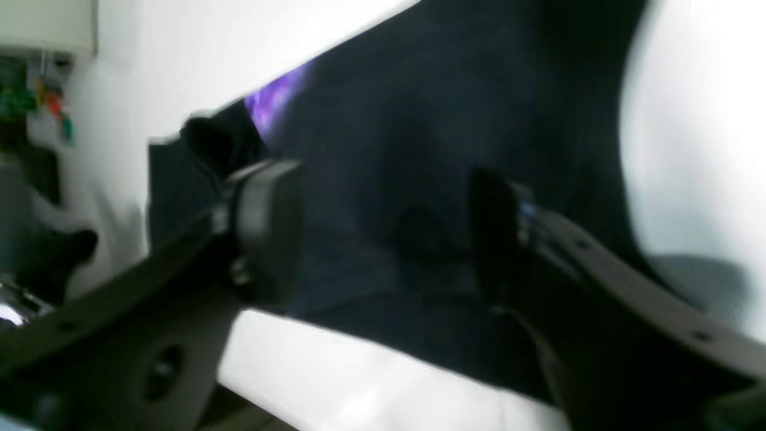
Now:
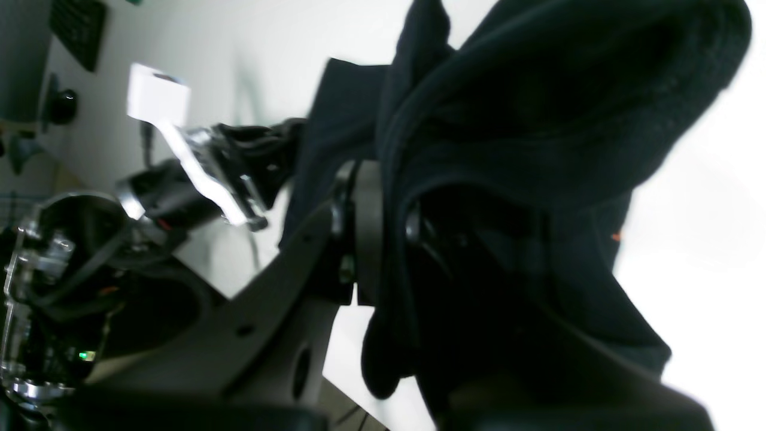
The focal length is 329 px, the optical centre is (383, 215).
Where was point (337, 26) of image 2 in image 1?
[170, 109]
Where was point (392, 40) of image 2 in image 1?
[197, 105]
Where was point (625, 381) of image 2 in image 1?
on the gripper
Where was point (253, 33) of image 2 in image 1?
[134, 135]
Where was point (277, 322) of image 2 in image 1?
on the gripper
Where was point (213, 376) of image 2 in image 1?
on the gripper
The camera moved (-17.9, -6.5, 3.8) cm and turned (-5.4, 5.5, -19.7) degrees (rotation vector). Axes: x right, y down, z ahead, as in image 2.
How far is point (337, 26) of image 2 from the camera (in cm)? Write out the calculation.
In image 1: (170, 109)
Lens distortion: small
With the camera's turn undone = (170, 109) rotated by (5.4, -5.5, 19.7) degrees = (172, -15)
Disparity in x = 172 − 337 = -165 px
Pixels from centre = 172 − 383 = -211 px
Depth = (focal length × move right − pixels from centre × move ahead) / disparity = (329 × (-17.9) − (-211) × 3.8) / (-165) = (-5889.1 − (-801.8)) / (-165) = -5087.3 / (-165) = 30.8 cm
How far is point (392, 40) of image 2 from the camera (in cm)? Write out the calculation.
In image 1: (197, 105)
Lens distortion: small
With the camera's turn undone = (197, 105) rotated by (5.4, -5.5, 19.7) degrees = (203, -7)
Disparity in x = 203 − 392 = -189 px
Pixels from centre = 203 − 383 = -180 px
Depth = (focal length × move right − pixels from centre × move ahead) / disparity = (329 × (-17.9) − (-180) × 3.8) / (-189) = (-5889.1 − (-684)) / (-189) = -5205.1 / (-189) = 27.5 cm
